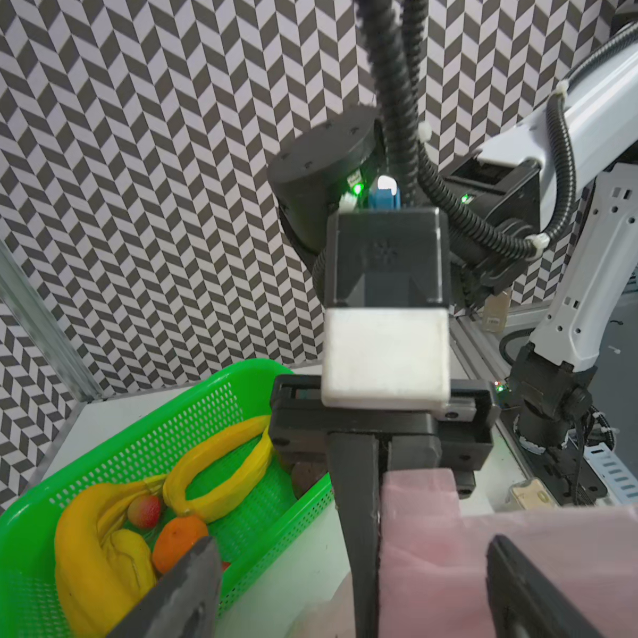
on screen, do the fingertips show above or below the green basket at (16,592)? Above.
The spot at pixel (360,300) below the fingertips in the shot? No.
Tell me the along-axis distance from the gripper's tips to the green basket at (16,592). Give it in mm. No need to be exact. 154 millimeters.
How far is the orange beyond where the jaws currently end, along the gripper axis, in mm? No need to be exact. 215 millimeters.
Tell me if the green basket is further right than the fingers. No.
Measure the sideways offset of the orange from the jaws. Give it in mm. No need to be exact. Left 190 millimeters.
